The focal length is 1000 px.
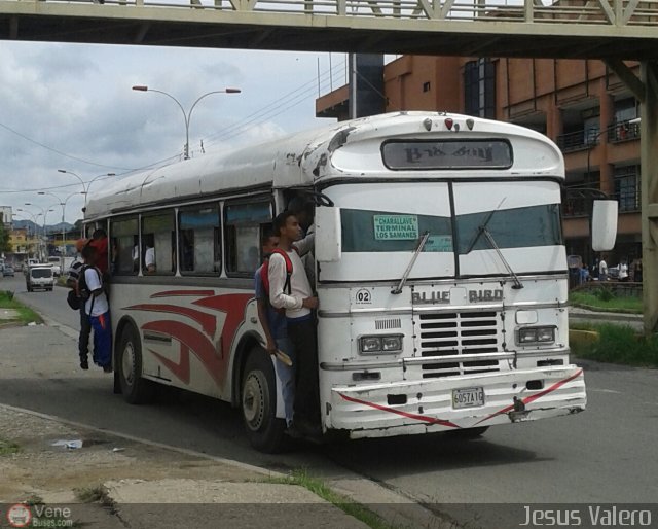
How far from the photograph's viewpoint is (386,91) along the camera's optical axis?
222 feet

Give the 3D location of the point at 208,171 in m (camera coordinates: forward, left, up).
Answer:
(10.23, 1.24, 0.95)

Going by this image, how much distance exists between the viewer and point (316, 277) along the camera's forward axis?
26.5 ft

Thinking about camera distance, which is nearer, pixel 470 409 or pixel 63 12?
pixel 470 409

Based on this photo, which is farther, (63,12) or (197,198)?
(63,12)

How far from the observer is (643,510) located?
21.7 feet

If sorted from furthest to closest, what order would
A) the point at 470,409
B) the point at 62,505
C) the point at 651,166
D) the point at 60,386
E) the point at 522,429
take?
the point at 651,166 > the point at 60,386 > the point at 522,429 > the point at 470,409 > the point at 62,505

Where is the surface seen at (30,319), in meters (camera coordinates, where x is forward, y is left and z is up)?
(31.20, 9.33, -1.72)

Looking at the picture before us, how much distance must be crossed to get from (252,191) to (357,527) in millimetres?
4100

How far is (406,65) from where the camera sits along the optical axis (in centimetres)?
6469

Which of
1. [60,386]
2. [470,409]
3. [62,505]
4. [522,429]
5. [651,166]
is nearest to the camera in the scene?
[62,505]

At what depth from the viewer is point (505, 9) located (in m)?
17.2

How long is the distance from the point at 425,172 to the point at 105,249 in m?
6.40

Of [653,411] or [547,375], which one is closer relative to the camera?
[547,375]

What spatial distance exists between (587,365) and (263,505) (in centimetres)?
1105

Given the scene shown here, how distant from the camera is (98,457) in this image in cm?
868

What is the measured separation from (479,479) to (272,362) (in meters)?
2.02

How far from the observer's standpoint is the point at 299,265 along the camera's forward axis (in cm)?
823

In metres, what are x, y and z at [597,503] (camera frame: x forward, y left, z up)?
(6.89, -1.85, -1.65)

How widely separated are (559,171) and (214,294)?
142 inches

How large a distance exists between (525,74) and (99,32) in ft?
139

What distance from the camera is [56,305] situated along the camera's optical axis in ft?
149

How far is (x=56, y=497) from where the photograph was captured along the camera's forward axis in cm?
684
